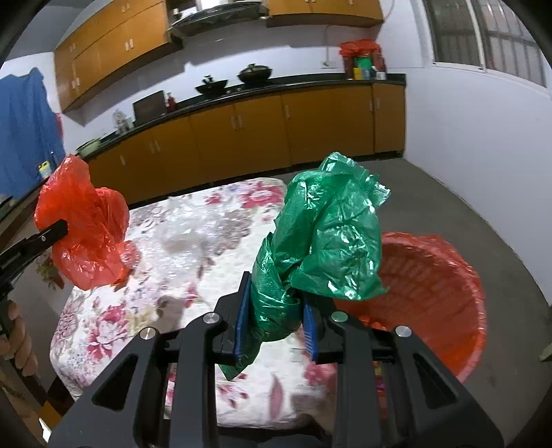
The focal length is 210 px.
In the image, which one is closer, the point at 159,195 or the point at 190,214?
the point at 190,214

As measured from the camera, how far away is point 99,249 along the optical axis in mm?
158

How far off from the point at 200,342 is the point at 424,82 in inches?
79.28

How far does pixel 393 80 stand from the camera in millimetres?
1359

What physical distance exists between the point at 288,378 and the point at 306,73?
235.3 centimetres

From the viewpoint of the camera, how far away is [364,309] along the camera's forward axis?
0.379 meters

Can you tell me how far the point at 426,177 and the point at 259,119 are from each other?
148.0cm

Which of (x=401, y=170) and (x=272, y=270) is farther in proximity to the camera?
(x=401, y=170)

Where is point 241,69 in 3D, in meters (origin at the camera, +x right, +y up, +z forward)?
(-0.342, 1.546, 1.702)

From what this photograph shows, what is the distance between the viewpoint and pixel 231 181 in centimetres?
184.1

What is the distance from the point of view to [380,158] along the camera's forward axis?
1.842 m

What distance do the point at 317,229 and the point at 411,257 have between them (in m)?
0.322

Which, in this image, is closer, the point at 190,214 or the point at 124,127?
the point at 190,214

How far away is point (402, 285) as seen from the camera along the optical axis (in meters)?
0.348

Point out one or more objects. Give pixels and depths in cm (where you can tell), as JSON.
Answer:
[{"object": "red bin", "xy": [459, 275]}, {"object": "crumpled clear sheet", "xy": [179, 237]}, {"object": "green bag", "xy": [327, 234], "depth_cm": 8.3}]

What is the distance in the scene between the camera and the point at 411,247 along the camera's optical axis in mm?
308

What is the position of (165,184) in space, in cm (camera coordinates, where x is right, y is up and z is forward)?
(-101.7, 36.6, 176.4)

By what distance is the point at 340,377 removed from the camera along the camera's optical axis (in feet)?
0.165
